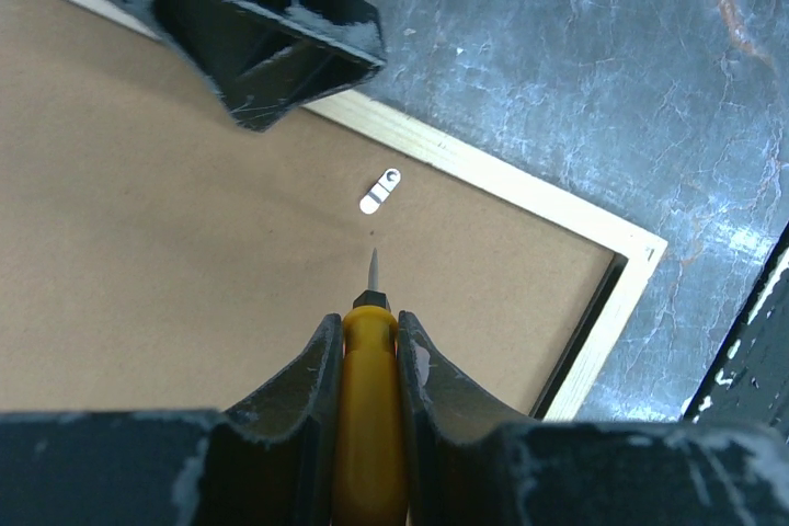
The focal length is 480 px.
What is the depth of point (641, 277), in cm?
22.5
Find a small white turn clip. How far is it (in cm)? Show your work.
Location: (379, 192)
Endpoints: (363, 212), (397, 171)
Size in the image = √((397 − 363)² + (212 − 171)²) = 53 px
Real size ≈ 2.4 cm
Depth = focal length × real size / size in the image = 480 × 2.4 / 53 = 21.7 cm
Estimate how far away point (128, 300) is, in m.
0.221
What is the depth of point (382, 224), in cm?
22.1
